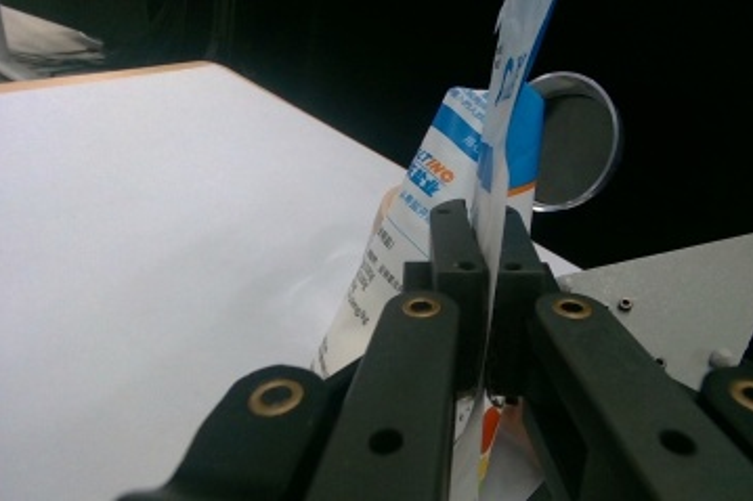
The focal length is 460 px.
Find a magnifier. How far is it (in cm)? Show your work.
Position in the image: (584, 128)
Endpoints: (574, 73), (578, 203)
Apparent size = sqrt((578 - 574)^2 + (203 - 73)^2) = 130 px
True size ≈ 7.2 cm
Depth = focal length * true size / apparent size = 460 * 7.2 / 130 = 25.5 cm
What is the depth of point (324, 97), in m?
1.396
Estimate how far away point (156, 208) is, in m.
0.315
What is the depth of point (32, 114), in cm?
34.3
